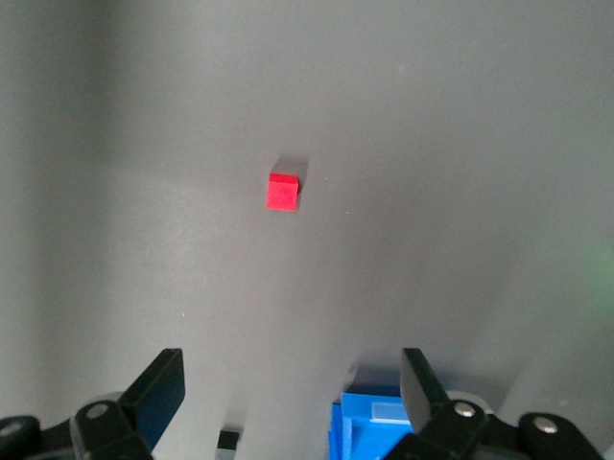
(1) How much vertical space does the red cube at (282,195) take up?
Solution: 2.9 centimetres.
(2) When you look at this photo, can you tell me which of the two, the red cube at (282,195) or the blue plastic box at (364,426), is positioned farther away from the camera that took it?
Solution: The blue plastic box.
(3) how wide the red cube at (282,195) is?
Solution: 3.6 centimetres.
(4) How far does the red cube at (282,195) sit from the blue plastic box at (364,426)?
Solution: 43.5 centimetres.
